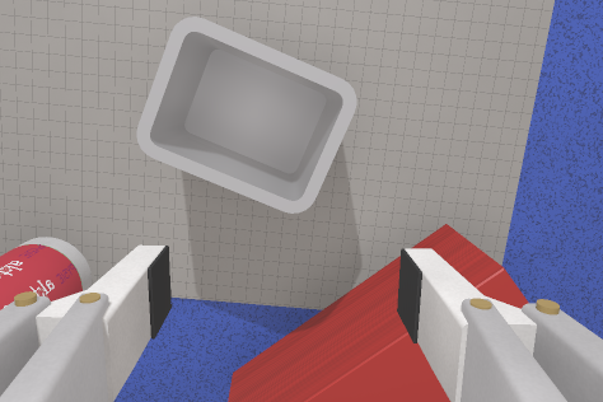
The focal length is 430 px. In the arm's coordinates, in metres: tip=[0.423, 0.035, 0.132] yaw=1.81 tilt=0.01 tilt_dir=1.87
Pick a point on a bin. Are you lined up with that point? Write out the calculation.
Bin: pixel (244, 116)
Going straight down, the gripper lands at: (282, 184)
Error right in the image ≈ -0.026 m
Error up in the image ≈ 0.046 m
Image right, in the arm's axes = (cos(yaw), sin(yaw)) = (cos(1.81), sin(1.81)) = (-0.237, 0.972)
Image up, in the arm's axes = (-sin(yaw), cos(yaw)) = (-0.972, -0.237)
Move = error right · image right + error up · image up = -0.026 · (-0.237, 0.972) + 0.046 · (-0.972, -0.237) = (-0.039, -0.036) m
New position = tip + move = (0.423, 0.035) + (-0.039, -0.036) = (0.384, -0.001) m
Length of the move = √((-0.039)² + (-0.036)²) = 0.053 m
Lined up (within 0.02 m)? 0.053 ≥ 0.02, so no
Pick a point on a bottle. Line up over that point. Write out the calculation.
Bottle: pixel (15, 275)
Going straight down, the gripper lands at: (282, 184)
Error right in the image ≈ -0.154 m
Error up in the image ≈ -0.043 m
Image right, in the arm's axes = (cos(yaw), sin(yaw)) = (cos(1.81), sin(1.81)) = (-0.237, 0.972)
Image up, in the arm's axes = (-sin(yaw), cos(yaw)) = (-0.972, -0.237)
Move = error right · image right + error up · image up = -0.154 · (-0.237, 0.972) + (-0.043) · (-0.972, -0.237) = (0.078, -0.139) m
New position = tip + move = (0.423, 0.035) + (0.078, -0.139) = (0.501, -0.104) m
Length of the move = √(0.078² + (-0.139)²) = 0.159 m
Already lined up (within 0.02 m)? 0.159 ≥ 0.02, so no
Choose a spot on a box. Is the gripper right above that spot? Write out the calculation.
Box: pixel (361, 354)
Going straight down, the gripper lands at: (282, 184)
Error right in the image ≈ 0.045 m
Error up in the image ≈ -0.081 m
Image right, in the arm's axes = (cos(yaw), sin(yaw)) = (cos(1.81), sin(1.81)) = (-0.237, 0.972)
Image up, in the arm's axes = (-sin(yaw), cos(yaw)) = (-0.972, -0.237)
Move = error right · image right + error up · image up = 0.045 · (-0.237, 0.972) + (-0.081) · (-0.972, -0.237) = (0.068, 0.063) m
New position = tip + move = (0.423, 0.035) + (0.068, 0.063) = (0.491, 0.098) m
Length of the move = √(0.068² + 0.063²) = 0.093 m
Lined up (within 0.02 m)? 0.093 ≥ 0.02, so no
